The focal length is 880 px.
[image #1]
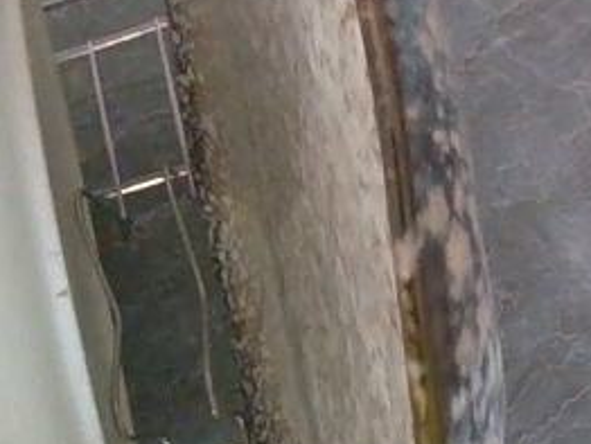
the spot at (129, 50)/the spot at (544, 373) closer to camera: The spot at (544, 373)
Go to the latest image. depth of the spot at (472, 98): 0.35 m
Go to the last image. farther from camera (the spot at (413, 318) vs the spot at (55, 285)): The spot at (55, 285)
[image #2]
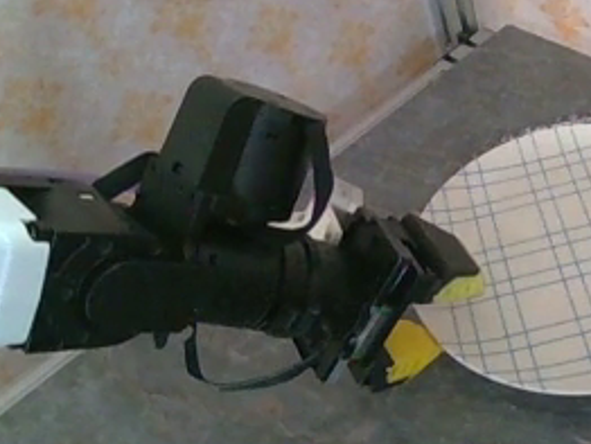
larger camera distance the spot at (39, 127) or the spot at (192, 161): The spot at (39, 127)
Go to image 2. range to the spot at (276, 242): 0.47 m
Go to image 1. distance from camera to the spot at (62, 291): 0.17 m
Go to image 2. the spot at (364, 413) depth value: 0.61 m
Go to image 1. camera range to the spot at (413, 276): 0.08 m
